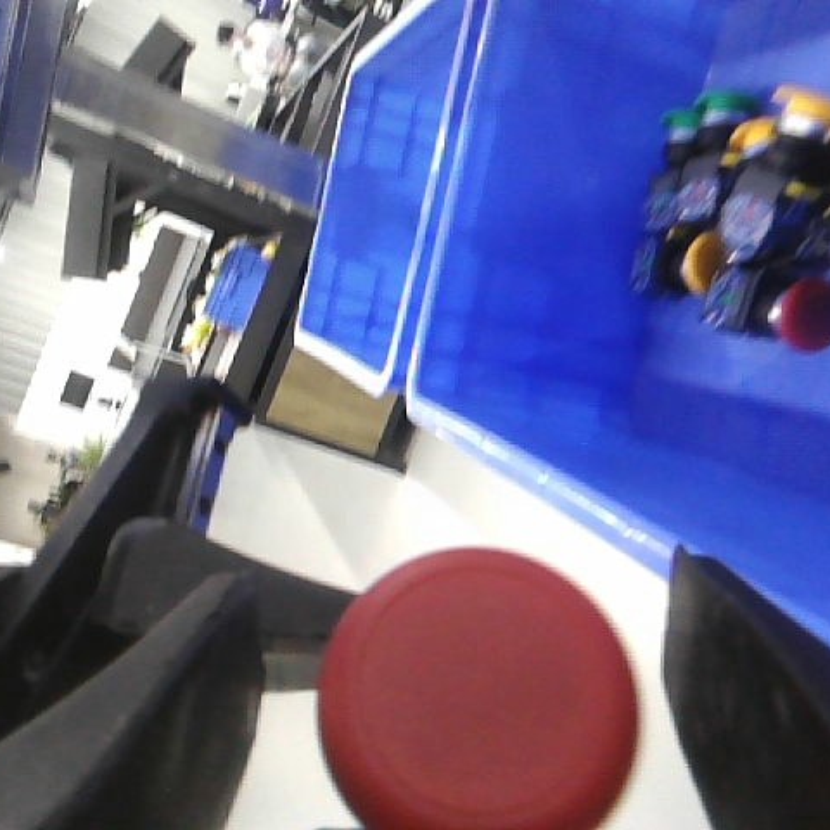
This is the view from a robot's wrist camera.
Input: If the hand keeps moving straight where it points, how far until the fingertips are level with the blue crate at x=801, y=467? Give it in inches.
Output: About 12.0 in
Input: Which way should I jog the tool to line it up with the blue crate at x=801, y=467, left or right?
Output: Right
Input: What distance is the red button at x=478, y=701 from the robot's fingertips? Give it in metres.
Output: About 0.019 m
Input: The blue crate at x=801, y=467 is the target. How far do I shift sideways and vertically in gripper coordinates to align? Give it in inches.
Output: 7.1 in right, 4.7 in down
